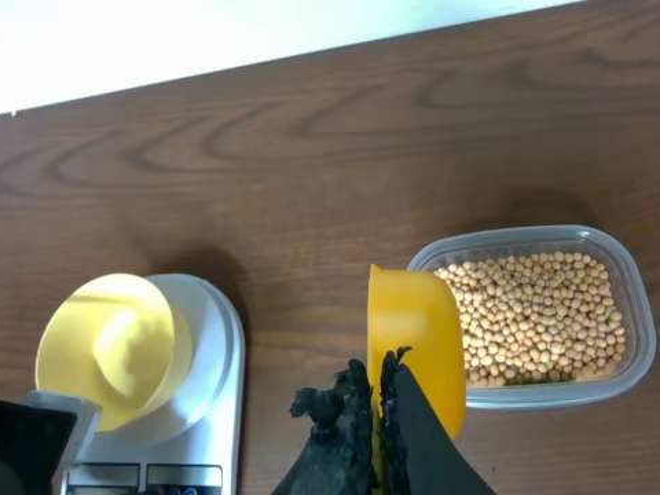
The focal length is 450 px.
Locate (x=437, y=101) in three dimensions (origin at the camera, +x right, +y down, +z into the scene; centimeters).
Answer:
(11.2, -15.1, 45.1)

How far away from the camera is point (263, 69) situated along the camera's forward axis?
0.52 meters

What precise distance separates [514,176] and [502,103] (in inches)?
3.27

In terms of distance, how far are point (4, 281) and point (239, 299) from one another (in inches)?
11.13

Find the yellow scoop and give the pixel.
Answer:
(417, 337)

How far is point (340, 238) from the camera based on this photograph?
42.4 cm

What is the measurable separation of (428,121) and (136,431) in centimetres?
38.4

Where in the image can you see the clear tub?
(622,378)

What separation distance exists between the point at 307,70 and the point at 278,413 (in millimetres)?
363

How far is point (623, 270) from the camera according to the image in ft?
0.94

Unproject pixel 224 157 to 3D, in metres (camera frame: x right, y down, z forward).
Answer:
(-0.113, -0.098, 0.494)

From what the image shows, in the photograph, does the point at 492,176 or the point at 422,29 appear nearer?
the point at 492,176

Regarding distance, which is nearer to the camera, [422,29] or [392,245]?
[392,245]

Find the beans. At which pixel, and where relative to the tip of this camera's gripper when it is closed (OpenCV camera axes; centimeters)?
(531, 316), offset (13.5, 1.4, 20.8)

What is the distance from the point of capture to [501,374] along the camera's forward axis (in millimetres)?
294

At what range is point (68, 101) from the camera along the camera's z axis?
59.0cm

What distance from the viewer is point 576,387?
0.888ft

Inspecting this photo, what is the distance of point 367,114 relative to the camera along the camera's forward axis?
46.6cm

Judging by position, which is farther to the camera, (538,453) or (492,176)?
(492,176)

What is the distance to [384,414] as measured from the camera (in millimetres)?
79
